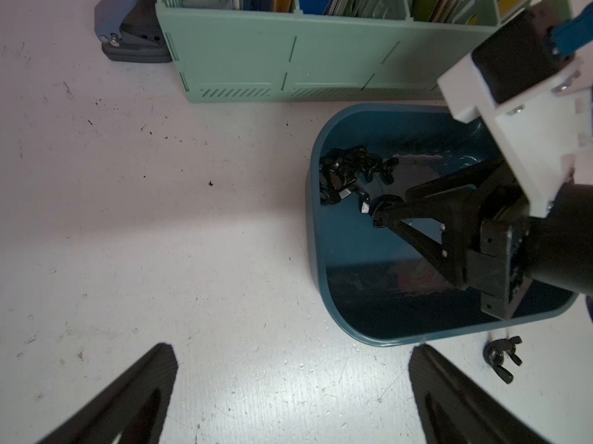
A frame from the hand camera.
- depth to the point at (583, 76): 133mm
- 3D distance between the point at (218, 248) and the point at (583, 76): 253mm
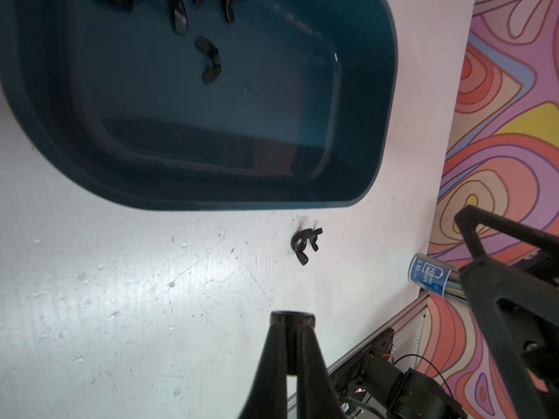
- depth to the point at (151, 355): 199mm
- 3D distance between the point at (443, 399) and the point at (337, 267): 247mm
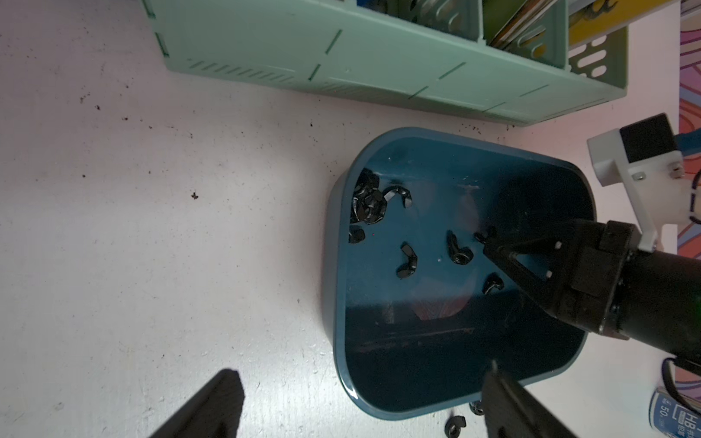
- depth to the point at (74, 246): 164mm
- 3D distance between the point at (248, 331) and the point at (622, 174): 287mm
